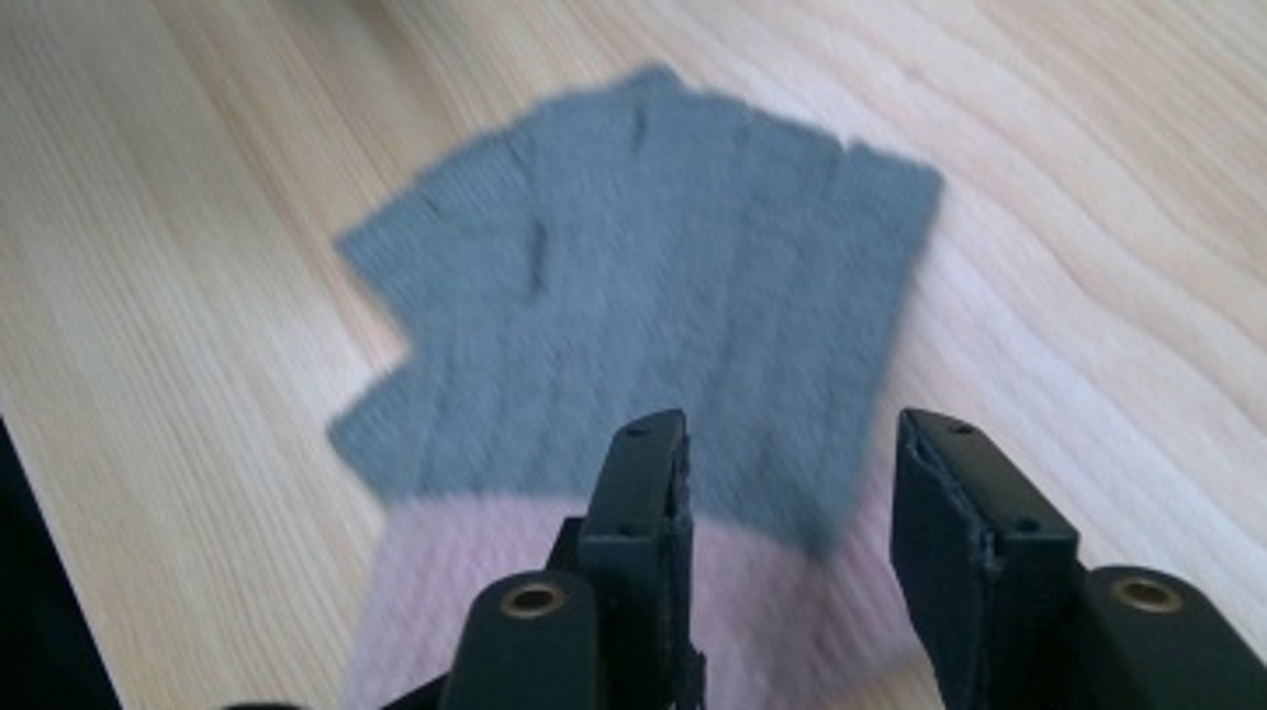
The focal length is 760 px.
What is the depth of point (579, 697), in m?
0.056
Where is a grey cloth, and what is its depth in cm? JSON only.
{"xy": [642, 260], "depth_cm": 17.3}
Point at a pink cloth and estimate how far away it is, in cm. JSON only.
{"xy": [803, 631], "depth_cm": 15.6}
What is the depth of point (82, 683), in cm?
17.3
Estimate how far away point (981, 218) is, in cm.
17.7
